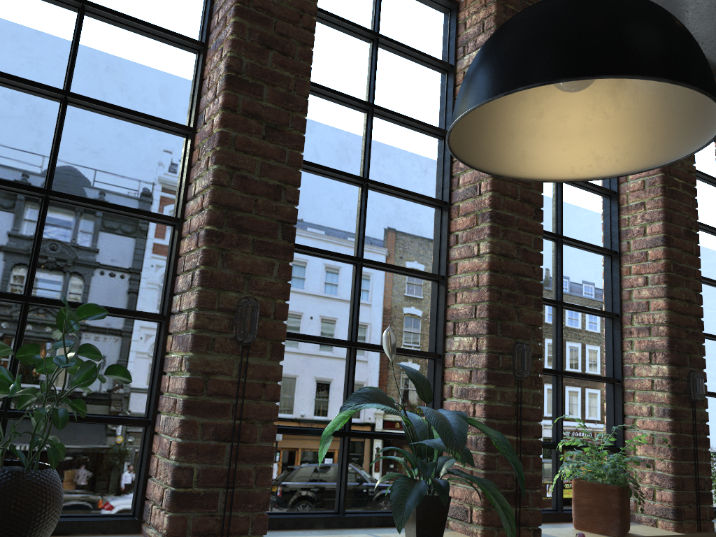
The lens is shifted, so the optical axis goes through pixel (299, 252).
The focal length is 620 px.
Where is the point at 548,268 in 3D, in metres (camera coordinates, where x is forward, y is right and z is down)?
(3.11, 1.26, 0.08)

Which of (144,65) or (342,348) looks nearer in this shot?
(144,65)

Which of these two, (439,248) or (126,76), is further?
(439,248)

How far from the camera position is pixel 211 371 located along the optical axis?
1.86 meters

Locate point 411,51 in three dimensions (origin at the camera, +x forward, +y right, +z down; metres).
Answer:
(2.82, 0.51, -0.92)

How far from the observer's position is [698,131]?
129cm

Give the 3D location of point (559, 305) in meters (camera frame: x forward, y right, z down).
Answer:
(3.08, 1.30, 0.27)

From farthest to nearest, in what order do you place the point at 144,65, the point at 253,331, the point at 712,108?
the point at 144,65, the point at 253,331, the point at 712,108

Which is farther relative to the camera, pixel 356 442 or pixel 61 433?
pixel 356 442

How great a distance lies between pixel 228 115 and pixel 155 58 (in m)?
0.44

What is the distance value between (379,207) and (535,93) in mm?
1149

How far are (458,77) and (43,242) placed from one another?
6.53 feet

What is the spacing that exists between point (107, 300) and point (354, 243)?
3.35ft

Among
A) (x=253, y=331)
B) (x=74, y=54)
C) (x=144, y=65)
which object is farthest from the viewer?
(x=144, y=65)

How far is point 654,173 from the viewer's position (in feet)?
10.7

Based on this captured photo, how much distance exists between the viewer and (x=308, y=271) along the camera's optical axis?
2.42m

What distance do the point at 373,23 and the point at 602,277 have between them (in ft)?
5.97

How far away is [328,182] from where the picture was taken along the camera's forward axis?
2526mm

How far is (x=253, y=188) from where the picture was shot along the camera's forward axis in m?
2.02

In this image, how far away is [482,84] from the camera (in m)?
1.21

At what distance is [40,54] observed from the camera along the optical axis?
204cm

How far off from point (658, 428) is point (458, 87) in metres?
1.92

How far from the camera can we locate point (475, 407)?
2426 mm
